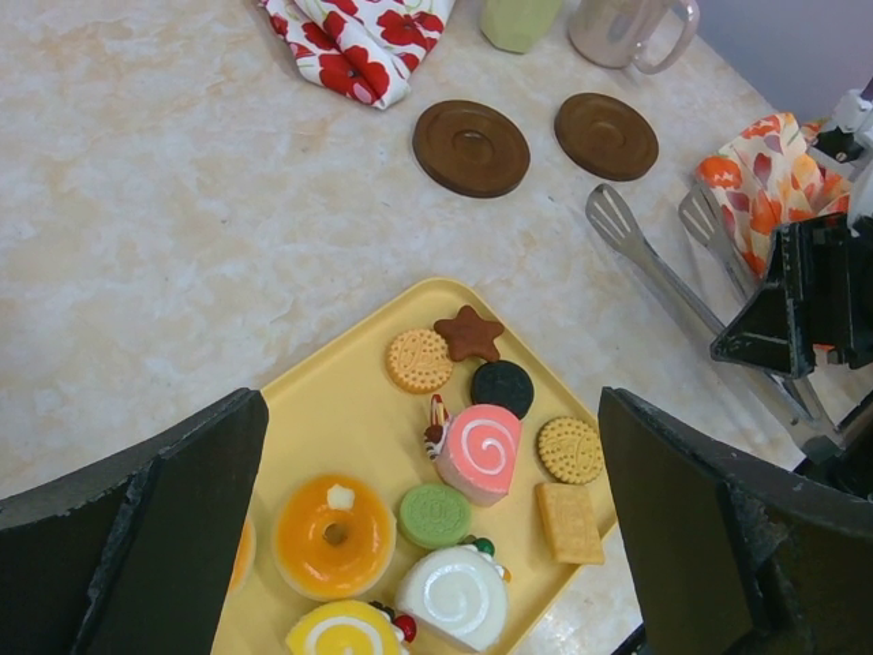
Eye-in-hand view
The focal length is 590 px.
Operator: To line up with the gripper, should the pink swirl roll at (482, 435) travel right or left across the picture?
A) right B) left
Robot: B) left
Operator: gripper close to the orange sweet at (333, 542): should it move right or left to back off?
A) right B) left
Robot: A) right
